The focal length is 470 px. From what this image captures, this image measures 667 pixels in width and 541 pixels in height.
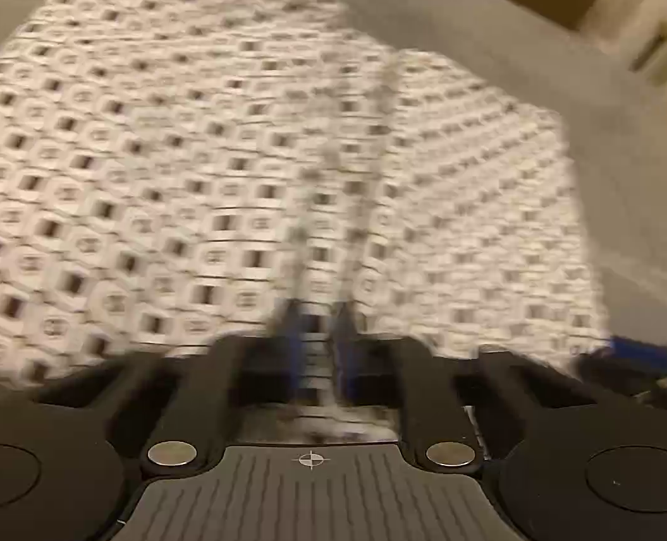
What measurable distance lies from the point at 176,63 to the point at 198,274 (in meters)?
0.089

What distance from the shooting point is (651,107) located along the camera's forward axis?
54.5 cm

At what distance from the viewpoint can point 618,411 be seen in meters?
0.066

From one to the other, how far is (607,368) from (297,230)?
159 mm

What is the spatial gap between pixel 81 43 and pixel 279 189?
9.8 centimetres

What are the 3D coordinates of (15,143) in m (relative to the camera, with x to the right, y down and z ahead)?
(-0.101, -0.037, 0.122)

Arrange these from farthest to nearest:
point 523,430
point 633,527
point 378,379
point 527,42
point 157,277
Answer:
point 527,42
point 157,277
point 378,379
point 523,430
point 633,527

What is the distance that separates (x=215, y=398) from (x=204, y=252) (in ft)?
0.246

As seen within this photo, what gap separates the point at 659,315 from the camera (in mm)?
279

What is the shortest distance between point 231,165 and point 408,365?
102mm

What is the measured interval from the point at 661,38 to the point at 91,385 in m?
2.243

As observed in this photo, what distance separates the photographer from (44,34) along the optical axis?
14.3 centimetres

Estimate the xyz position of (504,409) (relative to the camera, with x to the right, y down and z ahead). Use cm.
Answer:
(2.8, 2.4, 7.3)

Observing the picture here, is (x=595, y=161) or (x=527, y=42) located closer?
(x=595, y=161)

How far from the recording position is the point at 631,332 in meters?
0.254

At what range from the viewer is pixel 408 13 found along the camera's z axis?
352mm

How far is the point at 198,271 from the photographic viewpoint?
14.0 centimetres

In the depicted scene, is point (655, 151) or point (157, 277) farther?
point (655, 151)

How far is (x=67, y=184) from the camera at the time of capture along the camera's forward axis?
0.127m

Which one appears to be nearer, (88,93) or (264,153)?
(88,93)

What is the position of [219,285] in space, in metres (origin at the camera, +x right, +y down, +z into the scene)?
(-0.034, 0.005, 0.141)

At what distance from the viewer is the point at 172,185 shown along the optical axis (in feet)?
0.480

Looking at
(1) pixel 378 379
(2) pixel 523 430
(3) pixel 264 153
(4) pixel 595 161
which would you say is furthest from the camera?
(4) pixel 595 161
